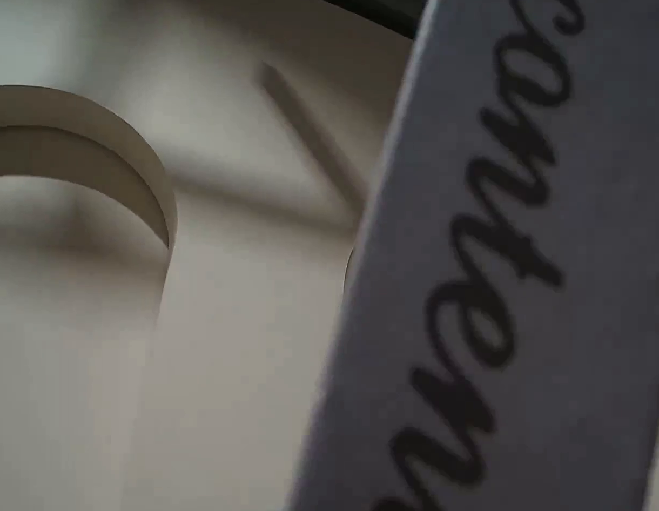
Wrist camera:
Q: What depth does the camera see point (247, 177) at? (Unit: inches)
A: 64.3 inches
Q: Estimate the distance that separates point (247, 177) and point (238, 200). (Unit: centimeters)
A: 8.7 centimeters
